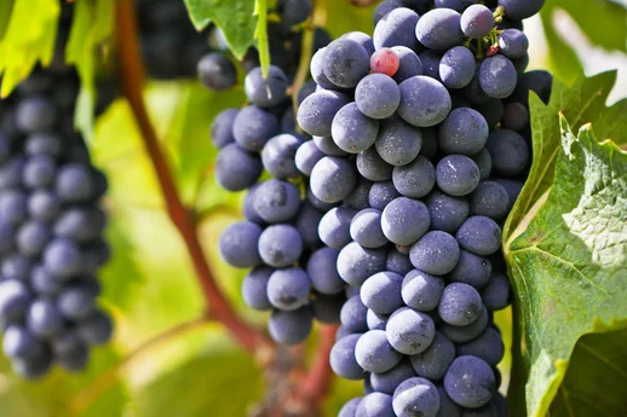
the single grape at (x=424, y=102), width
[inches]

0.6

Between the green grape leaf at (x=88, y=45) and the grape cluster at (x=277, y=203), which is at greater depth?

green grape leaf

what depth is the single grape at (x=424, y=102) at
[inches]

14.0

